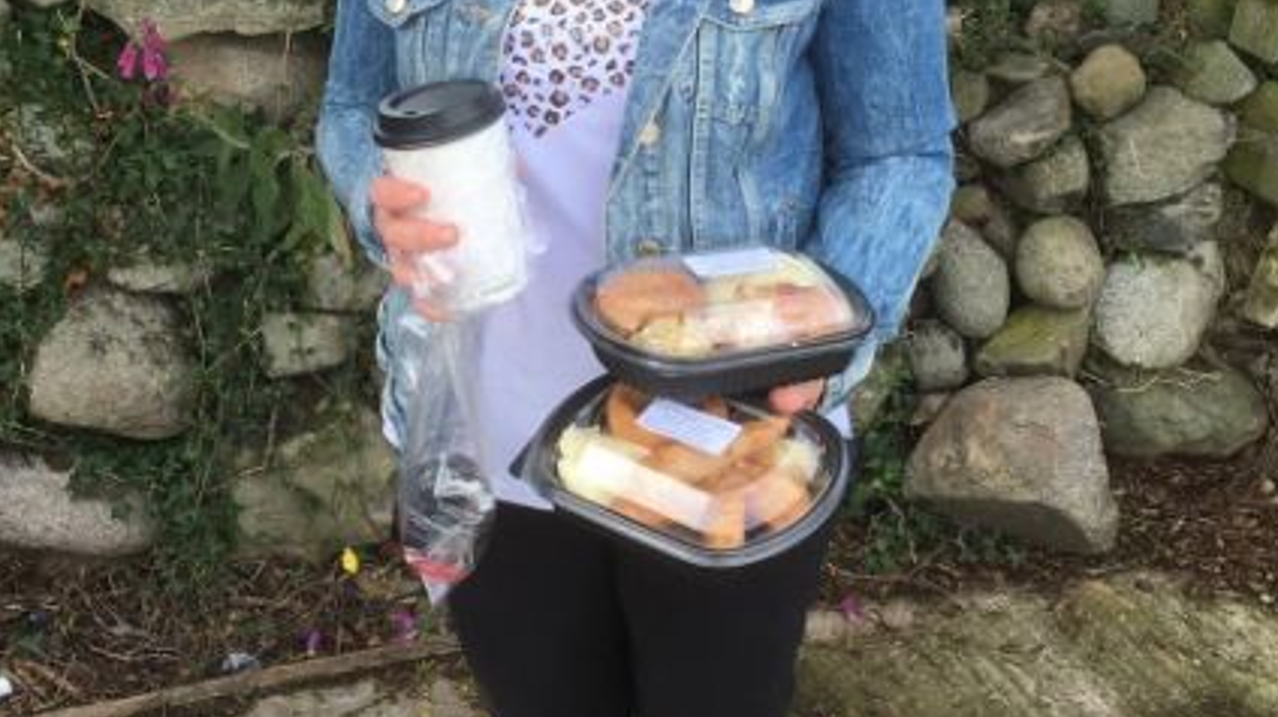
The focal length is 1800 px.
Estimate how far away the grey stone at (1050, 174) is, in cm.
385.2
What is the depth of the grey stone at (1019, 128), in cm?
380.7
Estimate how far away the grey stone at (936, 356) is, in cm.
387.9
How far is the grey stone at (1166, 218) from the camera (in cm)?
395.1
